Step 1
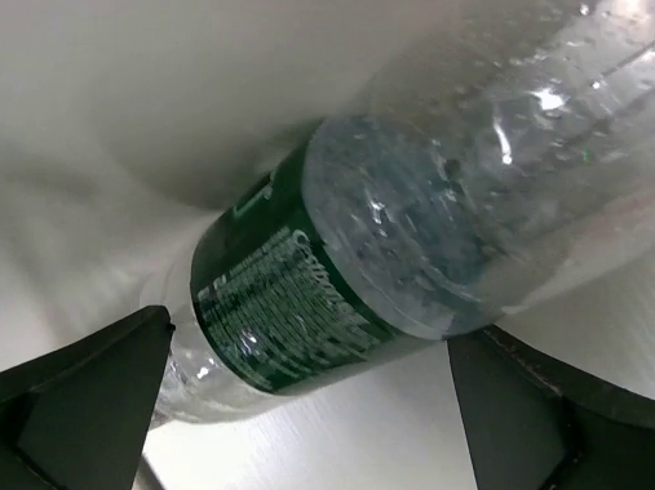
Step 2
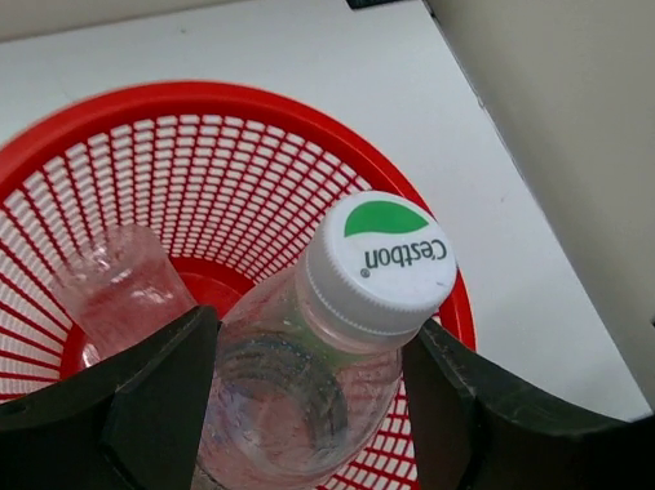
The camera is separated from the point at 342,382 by thirteen centimetres.
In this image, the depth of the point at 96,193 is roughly twenty-nine centimetres.
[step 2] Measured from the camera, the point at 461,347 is eleven centimetres away.
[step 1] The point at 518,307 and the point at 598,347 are two centimetres apart.
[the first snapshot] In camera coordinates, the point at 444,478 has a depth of seventeen centimetres.
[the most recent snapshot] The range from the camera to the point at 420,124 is fifty-nine centimetres.
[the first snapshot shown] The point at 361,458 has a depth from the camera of twenty centimetres.
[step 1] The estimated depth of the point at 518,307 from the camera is fourteen centimetres.
